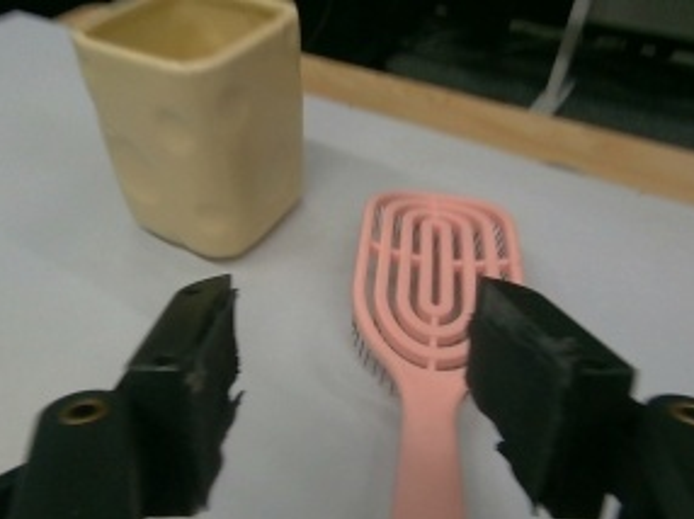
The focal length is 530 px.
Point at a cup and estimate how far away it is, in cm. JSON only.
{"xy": [205, 127], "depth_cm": 22.1}
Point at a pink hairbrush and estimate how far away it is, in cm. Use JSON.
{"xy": [437, 241], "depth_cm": 25.0}
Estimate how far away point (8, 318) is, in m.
0.266
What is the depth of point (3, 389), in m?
0.238
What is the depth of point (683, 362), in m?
0.235
